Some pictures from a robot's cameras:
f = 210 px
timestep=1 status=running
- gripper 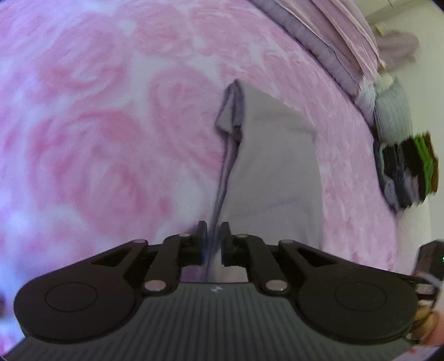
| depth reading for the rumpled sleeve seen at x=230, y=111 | 8.6 inches |
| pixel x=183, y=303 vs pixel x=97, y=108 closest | pixel x=183, y=303 |
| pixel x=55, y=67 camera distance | 4.6 inches |
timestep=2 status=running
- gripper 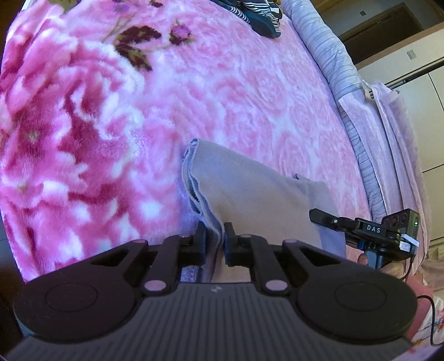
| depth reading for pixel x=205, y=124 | 7.3 inches |
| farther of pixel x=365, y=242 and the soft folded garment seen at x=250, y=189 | pixel x=365, y=242 |
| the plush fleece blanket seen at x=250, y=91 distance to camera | 10.1 inches |
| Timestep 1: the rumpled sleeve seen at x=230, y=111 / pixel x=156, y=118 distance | 3.4 inches |
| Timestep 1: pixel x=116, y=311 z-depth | 1.7 inches |
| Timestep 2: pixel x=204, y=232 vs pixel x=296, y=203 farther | pixel x=296, y=203 |
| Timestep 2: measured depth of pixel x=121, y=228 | 4.6 inches |
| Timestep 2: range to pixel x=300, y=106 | 15.0 inches |
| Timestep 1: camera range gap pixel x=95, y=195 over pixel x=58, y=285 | 2.9 inches |
